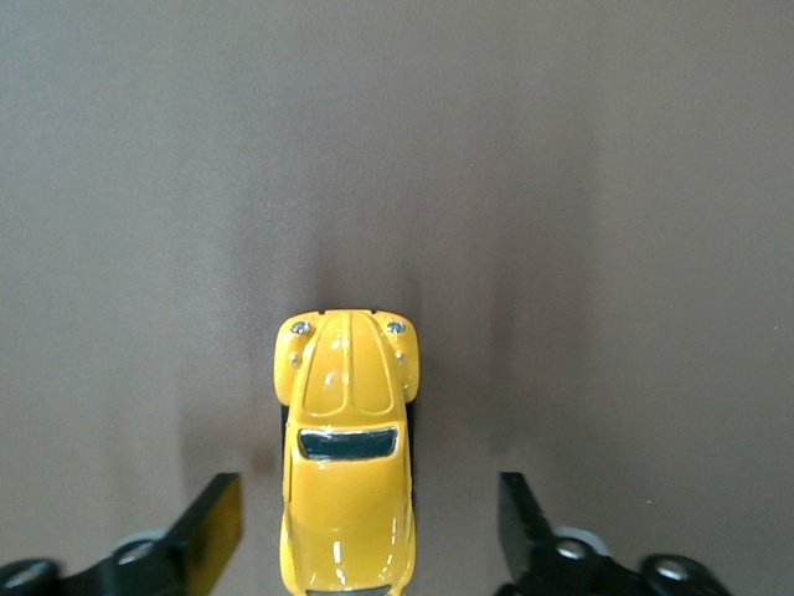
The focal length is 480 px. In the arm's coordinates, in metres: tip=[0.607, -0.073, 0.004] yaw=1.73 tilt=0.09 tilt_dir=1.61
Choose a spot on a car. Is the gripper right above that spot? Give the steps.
Car: at (349, 455)
Going straight down, the gripper lands at: (370, 485)
Offset right in the picture ≈ -0.007 m
Offset up in the picture ≈ 0.019 m
Picture right, in the arm's axes = (cos(yaw), sin(yaw)) = (cos(1.73), sin(1.73)) = (-0.159, 0.987)
Picture up, in the arm's axes = (-sin(yaw), cos(yaw)) = (-0.987, -0.159)
Move = offset right · picture right + offset up · picture up = -0.007 · (-0.159, 0.987) + 0.019 · (-0.987, -0.159) = (-0.018, -0.010) m
Target = tip + move = (0.607, -0.073) + (-0.018, -0.010) = (0.589, -0.083) m
Distance to move = √((-0.018)² + (-0.010)²) = 0.021 m
Lined up (within 0.02 m)? 0.021 ≥ 0.02, so no
